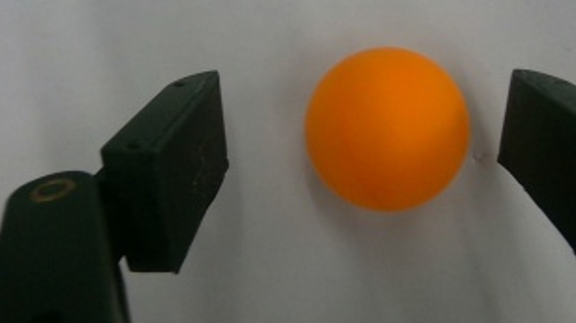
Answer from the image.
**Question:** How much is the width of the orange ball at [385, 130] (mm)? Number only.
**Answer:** 39

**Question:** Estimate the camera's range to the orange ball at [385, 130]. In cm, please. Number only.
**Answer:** 8.8

